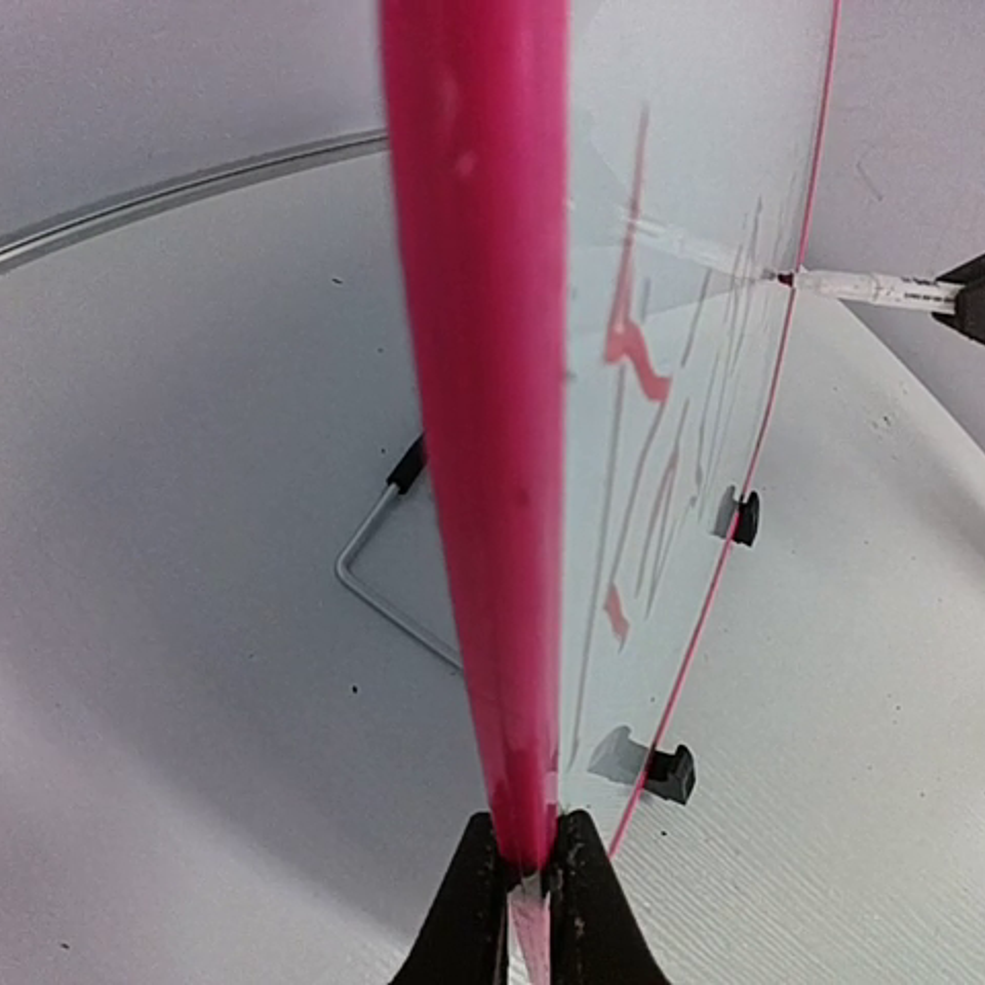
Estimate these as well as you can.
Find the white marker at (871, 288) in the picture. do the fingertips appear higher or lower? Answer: lower
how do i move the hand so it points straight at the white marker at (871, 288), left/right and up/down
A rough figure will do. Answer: right: 11 centimetres, up: 6 centimetres
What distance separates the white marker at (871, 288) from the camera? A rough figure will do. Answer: 20 centimetres
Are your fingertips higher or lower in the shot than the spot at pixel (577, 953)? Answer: higher
